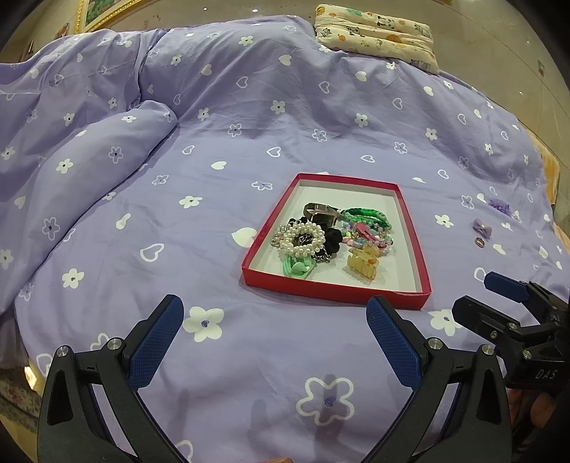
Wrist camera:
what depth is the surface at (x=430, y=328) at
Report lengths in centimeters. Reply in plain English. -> The surface at (x=430, y=328) lies at roughly 15.1 centimeters from the camera.
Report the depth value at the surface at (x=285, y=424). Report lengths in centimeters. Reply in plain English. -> The surface at (x=285, y=424) lies at roughly 11.3 centimeters from the camera.
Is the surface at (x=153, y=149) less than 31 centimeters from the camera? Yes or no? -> No
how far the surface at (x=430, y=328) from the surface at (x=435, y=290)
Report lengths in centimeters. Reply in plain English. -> Going straight from the surface at (x=430, y=328) to the surface at (x=435, y=290) covers 8.4 centimeters.
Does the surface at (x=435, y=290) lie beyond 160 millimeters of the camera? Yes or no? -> Yes
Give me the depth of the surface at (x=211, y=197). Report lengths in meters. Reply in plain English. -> The z-distance from the camera to the surface at (x=211, y=197) is 0.393 meters.
